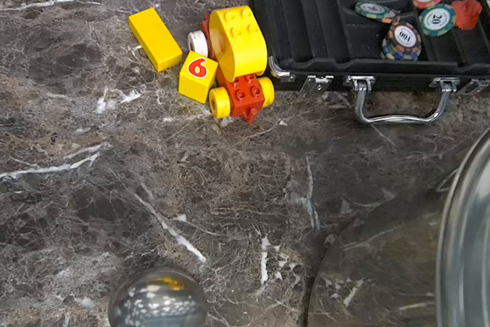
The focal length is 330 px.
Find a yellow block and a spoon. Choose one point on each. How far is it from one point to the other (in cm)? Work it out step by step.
Yellow block: pixel (148, 27), depth ≈ 33.6 cm
Spoon: pixel (158, 303), depth ≈ 23.8 cm
Difference in the image plane ≈ 23.3 cm
Depth difference = 33.6 - 23.8 = 9.8 cm
Distance = √(difference in the image plane² + depth difference²) = √(23.3² + 9.8²) = 25.3 cm
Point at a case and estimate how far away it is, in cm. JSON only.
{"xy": [322, 42], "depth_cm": 36.8}
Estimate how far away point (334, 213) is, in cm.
32.6
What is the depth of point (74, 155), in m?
0.30
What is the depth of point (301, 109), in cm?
35.6
